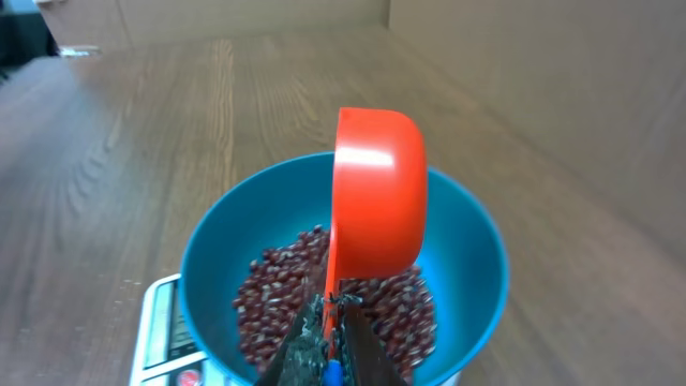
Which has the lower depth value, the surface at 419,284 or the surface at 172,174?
the surface at 419,284
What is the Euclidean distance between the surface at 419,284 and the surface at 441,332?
about 0.035m
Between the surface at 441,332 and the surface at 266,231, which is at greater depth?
the surface at 266,231
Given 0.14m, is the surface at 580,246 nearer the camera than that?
no
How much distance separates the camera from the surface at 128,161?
about 0.439m
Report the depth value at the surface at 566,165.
about 0.397m
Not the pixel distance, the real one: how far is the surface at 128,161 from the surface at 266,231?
about 0.297m
